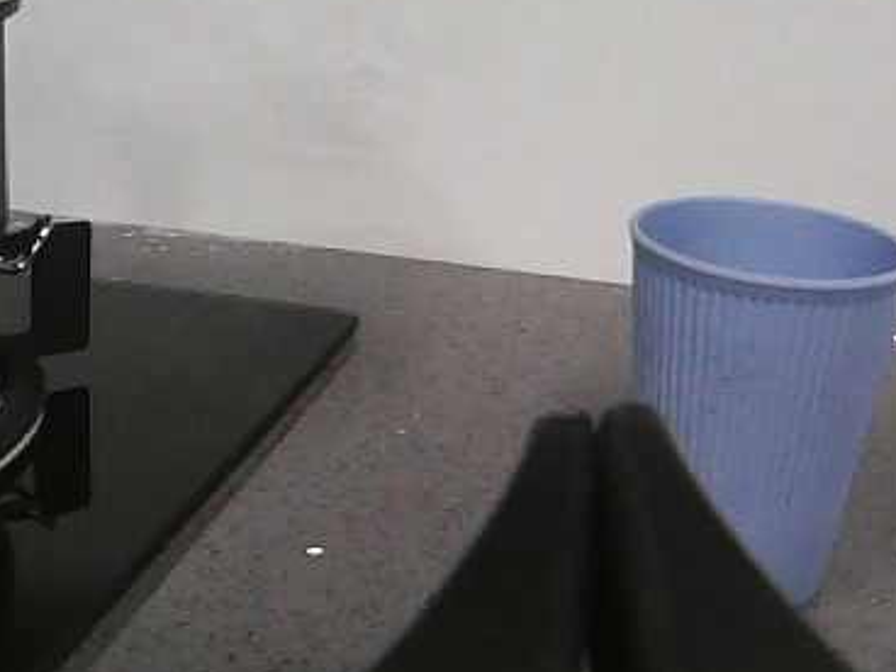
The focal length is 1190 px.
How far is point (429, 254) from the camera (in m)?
0.62
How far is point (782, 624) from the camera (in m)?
0.08
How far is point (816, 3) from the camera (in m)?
0.58
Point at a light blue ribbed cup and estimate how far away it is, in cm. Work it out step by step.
Pixel: (768, 381)
Opposite edges: (634, 363), (871, 422)
Size in the image = √((871 − 634)² + (422 − 363)²) = 244 px
True size ≈ 6.8 cm
Depth = focal length × true size / size in the image = 1190 × 6.8 / 244 = 33.2 cm
